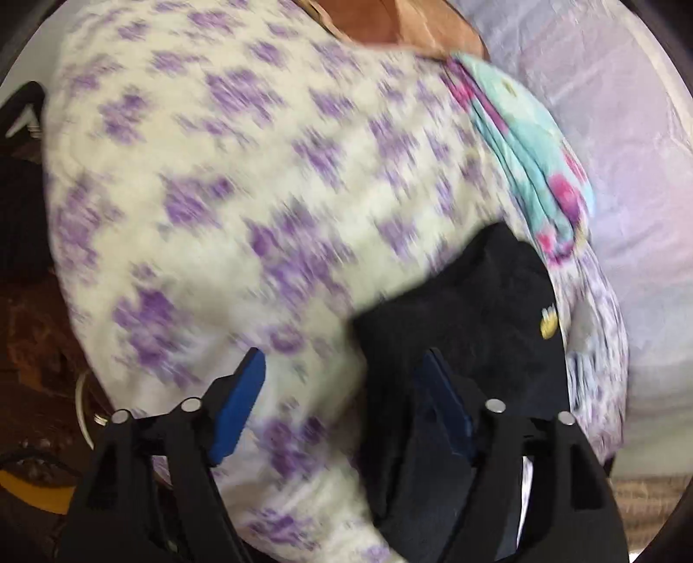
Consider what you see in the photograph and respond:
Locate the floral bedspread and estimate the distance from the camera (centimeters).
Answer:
(243, 182), 15.2 centimeters

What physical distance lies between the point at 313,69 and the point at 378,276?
23.2 centimetres

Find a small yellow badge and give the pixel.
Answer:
[548,323]

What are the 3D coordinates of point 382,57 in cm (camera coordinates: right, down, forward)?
(5.7, -33.4, 28.3)

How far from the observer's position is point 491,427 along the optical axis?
60 millimetres

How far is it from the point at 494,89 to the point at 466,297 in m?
0.431

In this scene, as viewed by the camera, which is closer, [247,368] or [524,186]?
[247,368]

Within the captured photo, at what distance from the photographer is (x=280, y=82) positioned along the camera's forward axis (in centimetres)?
19.1

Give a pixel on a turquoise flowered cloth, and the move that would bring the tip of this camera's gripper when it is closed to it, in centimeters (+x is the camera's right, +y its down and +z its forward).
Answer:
[537, 160], offset (34.5, -25.3, 21.0)

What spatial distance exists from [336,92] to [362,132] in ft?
0.195

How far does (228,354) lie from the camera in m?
0.127

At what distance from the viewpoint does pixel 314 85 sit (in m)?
0.211

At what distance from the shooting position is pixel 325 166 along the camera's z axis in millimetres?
192

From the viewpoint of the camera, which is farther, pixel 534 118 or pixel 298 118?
pixel 534 118

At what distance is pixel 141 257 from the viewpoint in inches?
4.43

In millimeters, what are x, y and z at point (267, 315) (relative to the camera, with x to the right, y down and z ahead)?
(-43, 17, 144)

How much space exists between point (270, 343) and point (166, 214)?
0.314ft

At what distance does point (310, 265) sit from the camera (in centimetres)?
16.6

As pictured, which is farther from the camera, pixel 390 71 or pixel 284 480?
pixel 390 71

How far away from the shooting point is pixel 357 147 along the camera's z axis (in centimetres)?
21.5

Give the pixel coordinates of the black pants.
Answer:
(472, 316)
